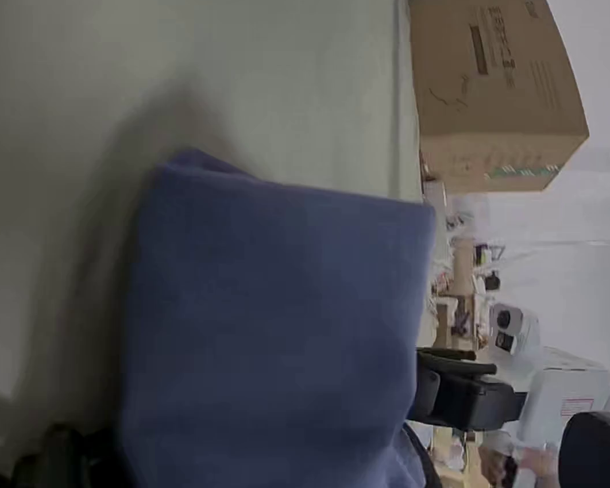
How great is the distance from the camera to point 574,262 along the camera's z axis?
258.2 cm

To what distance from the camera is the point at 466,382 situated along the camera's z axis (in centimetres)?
18.5

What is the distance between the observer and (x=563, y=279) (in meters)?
2.605

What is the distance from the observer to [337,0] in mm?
201

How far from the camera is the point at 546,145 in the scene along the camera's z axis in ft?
2.322

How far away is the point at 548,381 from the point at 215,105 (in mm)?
256

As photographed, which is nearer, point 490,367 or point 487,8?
point 490,367

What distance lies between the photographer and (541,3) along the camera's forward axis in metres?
0.702

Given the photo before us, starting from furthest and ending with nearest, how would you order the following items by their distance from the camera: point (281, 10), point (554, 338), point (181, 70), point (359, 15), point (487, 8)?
point (554, 338), point (487, 8), point (359, 15), point (281, 10), point (181, 70)

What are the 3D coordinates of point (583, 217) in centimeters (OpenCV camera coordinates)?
(279.1, -32.6, 248.4)

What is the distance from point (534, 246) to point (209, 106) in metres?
3.571

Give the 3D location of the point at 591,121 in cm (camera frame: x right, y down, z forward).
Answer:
(161.2, -77.2, 130.7)

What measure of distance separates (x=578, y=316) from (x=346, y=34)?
3.660 m

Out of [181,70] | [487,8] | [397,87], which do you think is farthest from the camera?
[487,8]

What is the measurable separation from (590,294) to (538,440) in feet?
11.763

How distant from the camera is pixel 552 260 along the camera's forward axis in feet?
8.803

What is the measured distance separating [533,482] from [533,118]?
85.4 cm

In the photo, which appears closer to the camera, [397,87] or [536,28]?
[397,87]

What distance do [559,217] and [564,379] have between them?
11.032 ft

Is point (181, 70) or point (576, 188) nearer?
point (181, 70)

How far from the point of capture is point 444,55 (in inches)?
31.98

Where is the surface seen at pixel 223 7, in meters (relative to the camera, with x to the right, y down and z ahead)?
(-0.033, -0.081, 0.094)

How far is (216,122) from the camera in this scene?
0.098m
